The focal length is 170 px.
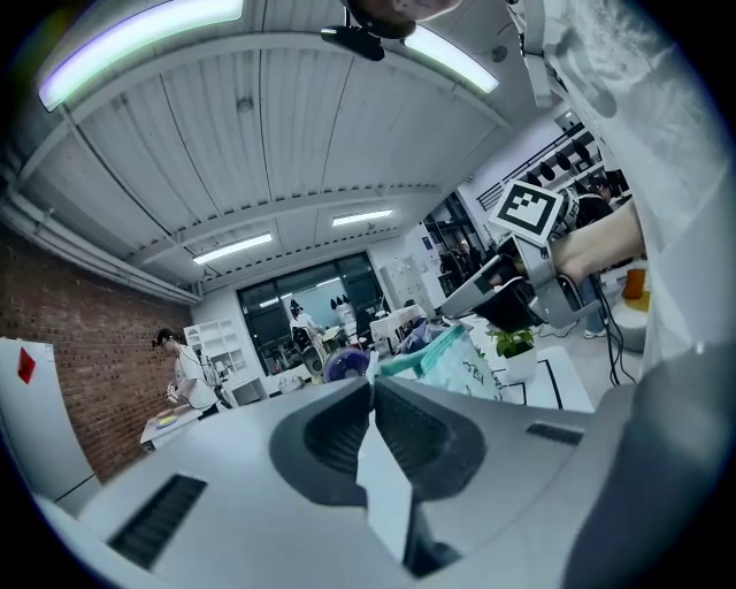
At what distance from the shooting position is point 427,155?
7.515 feet

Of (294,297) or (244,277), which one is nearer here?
(244,277)

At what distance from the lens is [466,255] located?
17.331 ft

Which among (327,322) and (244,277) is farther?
(327,322)

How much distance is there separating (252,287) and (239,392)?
2.31m

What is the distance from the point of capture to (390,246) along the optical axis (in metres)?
4.85

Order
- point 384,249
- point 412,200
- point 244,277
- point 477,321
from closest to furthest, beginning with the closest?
point 477,321, point 244,277, point 412,200, point 384,249

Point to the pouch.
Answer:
[449, 351]

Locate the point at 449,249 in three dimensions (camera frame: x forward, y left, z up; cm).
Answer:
(537.9, -265.4, 147.1)

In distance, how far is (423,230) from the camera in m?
5.31

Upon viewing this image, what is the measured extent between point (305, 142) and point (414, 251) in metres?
4.22

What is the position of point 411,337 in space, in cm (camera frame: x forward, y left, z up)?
(105.4, -26.4, -27.8)

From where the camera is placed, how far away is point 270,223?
8.234ft

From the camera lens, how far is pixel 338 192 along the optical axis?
2.47 metres

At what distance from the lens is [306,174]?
6.207ft

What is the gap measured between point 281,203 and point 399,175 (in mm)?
1960

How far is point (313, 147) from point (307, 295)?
316.0cm

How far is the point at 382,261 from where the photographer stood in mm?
4649
